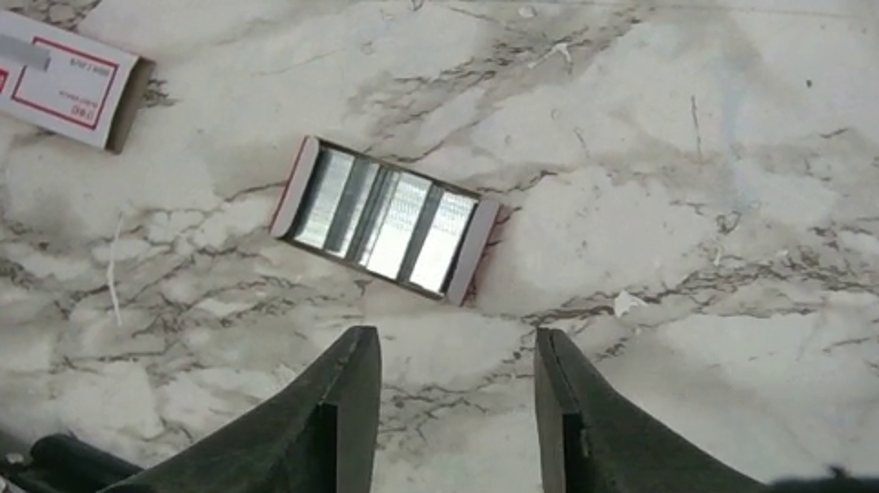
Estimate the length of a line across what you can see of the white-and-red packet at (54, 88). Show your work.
Real span ≈ 3.8 cm
Edges: (41, 126), (73, 35)
Span in pixels = √((73 − 41)² + (126 − 35)²) = 96 px
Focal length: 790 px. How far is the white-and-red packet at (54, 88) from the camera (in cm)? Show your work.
Depth = focal length × real span ÷ span in pixels = 790 × 3.8 ÷ 96 = 31.3 cm
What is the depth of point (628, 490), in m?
0.073
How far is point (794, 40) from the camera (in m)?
0.263
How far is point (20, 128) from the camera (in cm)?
31.8
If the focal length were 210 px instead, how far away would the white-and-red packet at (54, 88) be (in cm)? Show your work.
Depth = focal length × real span ÷ span in pixels = 210 × 3.8 ÷ 96 = 8.3 cm
